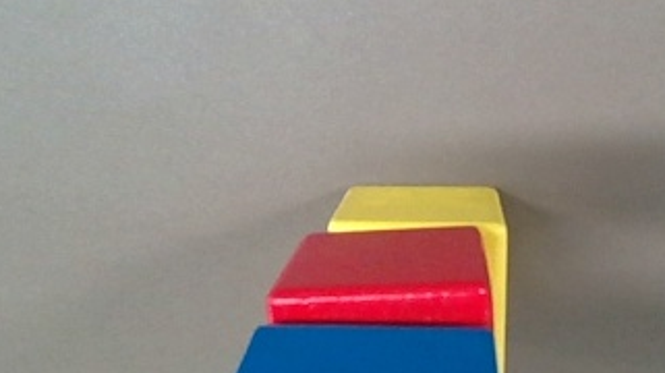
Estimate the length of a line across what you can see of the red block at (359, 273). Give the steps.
Real size ≈ 4.7 cm
Edge pixels: (283, 272), (488, 277)
Apparent size = sqrt((488 - 283)^2 + (277 - 272)^2) = 205 px
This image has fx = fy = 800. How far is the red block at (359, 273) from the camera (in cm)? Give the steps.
Distance = focal length * real size / apparent size = 800 * 4.7 / 205 = 18.3 cm
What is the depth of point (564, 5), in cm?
25.4
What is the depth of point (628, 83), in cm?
25.8
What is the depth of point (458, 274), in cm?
17.7
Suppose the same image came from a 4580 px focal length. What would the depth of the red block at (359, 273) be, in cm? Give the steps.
Distance = focal length * real size / apparent size = 4580 * 4.7 / 205 = 105.0 cm
